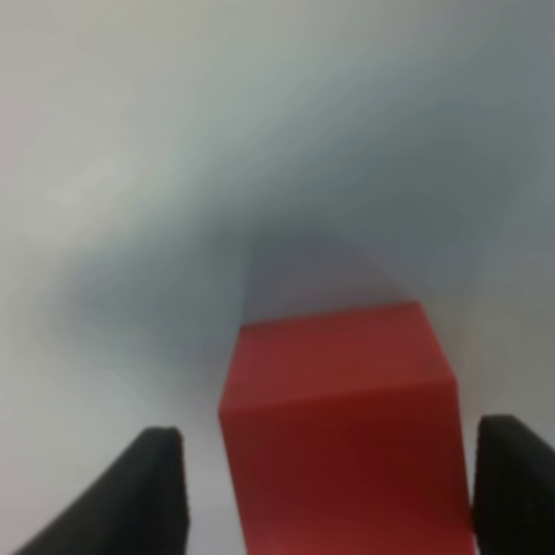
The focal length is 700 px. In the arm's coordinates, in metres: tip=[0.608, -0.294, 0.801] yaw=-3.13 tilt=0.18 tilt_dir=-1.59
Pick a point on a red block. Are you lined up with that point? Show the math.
Red block: at (341, 430)
Spot straight below the gripper: (313, 450)
Gap right in the image ~ 0.005 m
Gap up in the image ~ 0.004 m
Image right, in the arm's axes = (cos(yaw), sin(yaw)) = (cos(-3.13), sin(-3.13)) = (-1.000, -0.012)
Image up, in the arm's axes = (-sin(yaw), cos(yaw)) = (0.012, -1.000)
Move = gap right * image right + gap up * image up = 0.005 * (-1.000, -0.012) + 0.004 * (0.012, -1.000) = (-0.005, -0.004) m
Goal = tip + move = (0.608, -0.294) + (-0.005, -0.004) = (0.603, -0.298) m
Length of the move = sqrt((-0.005)**2 + (-0.004)**2) = 0.006 m
Lined up (within 0.02 m)? 0.006 < 0.02, so yes
